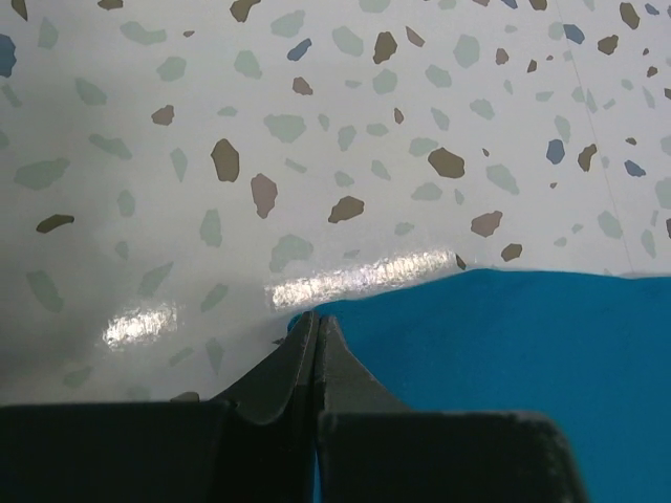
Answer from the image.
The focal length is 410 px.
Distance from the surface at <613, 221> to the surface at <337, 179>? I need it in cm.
16.6 cm.
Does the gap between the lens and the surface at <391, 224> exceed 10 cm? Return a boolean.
True
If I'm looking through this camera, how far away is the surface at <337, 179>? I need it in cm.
19.9 cm.
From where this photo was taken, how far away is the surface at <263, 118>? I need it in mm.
195 mm.
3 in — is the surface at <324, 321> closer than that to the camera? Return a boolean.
False
